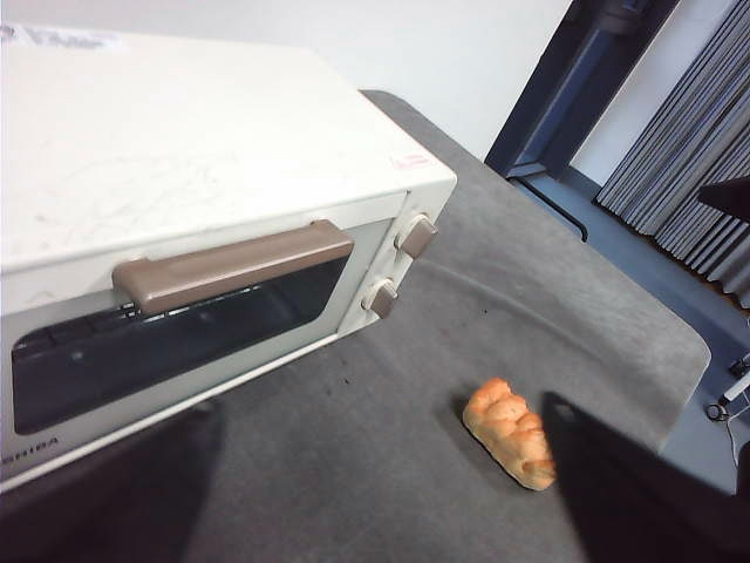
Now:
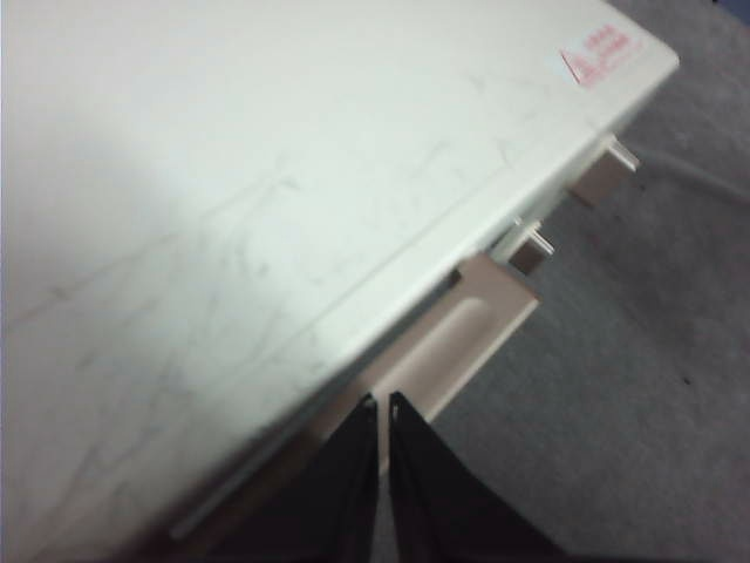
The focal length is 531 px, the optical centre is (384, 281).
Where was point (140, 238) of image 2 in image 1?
[158, 156]
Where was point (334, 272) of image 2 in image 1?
[248, 191]
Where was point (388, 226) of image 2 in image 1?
[279, 185]
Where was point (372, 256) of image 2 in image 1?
[268, 191]
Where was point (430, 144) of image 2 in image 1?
[309, 167]
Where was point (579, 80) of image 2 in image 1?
[395, 167]
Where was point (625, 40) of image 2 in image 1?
[427, 161]
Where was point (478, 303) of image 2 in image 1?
[320, 233]
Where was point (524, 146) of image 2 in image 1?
[358, 180]
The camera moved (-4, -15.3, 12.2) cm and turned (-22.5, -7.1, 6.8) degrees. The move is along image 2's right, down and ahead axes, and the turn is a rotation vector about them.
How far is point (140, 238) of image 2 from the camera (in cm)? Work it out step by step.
In image 1: (158, 156)
Lens distortion: small
Corrected for the turn = (158, 156) rotated by (22.5, 7.1, -6.8) degrees = (172, -56)
Disparity in y = -56 - 238 = -294 px
Pixels from centre = -56 - 281 = -337 px
Depth = (focal length · move down - pixels from centre · move ahead) / disparity = (531 · (-15.3) - (-337) · 12.2) / (-294) = (-8124.3 - (-4111.4)) / (-294) = -4012.9 / (-294) = 13.6 cm
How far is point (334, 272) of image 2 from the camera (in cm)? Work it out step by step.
In image 1: (248, 191)
Lens distortion: small
Corrected for the turn = (248, 191) rotated by (22.5, 7.1, -6.8) degrees = (277, -29)
Disparity in y = -29 - 272 = -301 px
Pixels from centre = -29 - 281 = -310 px
Depth = (focal length · move down - pixels from centre · move ahead) / disparity = (531 · (-15.3) - (-310) · 12.2) / (-301) = (-8124.3 - (-3782)) / (-301) = -4342.3 / (-301) = 14.4 cm
